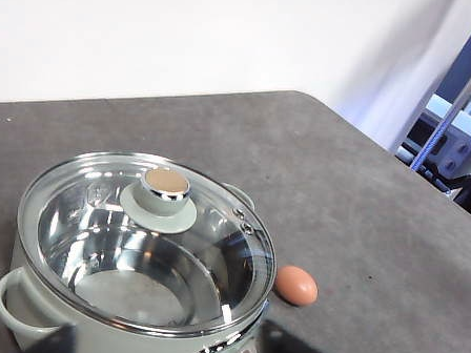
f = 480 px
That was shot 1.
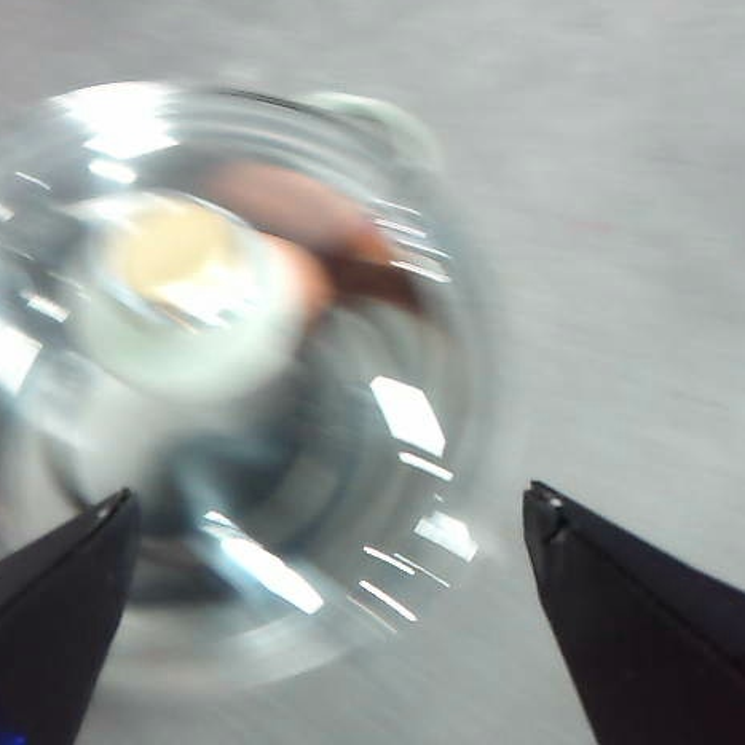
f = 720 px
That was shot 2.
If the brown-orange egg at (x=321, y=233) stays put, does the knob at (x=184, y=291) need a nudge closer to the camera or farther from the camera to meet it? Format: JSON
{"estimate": "farther"}

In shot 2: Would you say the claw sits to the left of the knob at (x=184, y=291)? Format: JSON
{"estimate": false}

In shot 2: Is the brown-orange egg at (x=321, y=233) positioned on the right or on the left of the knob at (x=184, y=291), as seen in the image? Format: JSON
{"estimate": "right"}

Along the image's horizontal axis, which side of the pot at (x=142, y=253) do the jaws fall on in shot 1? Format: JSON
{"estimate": "right"}

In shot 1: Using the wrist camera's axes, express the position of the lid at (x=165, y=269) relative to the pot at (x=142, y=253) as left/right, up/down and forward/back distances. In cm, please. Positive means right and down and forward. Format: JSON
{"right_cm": 2.6, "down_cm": 1.8, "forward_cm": 0.2}

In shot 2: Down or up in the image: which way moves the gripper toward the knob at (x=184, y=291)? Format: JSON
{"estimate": "up"}

